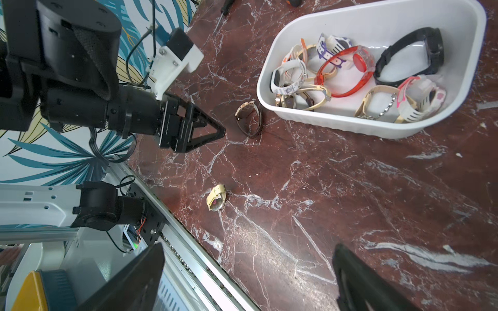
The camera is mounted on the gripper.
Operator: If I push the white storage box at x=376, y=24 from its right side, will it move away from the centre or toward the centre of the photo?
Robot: Toward the centre.
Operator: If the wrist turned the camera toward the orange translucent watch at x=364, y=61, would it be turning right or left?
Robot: Right.
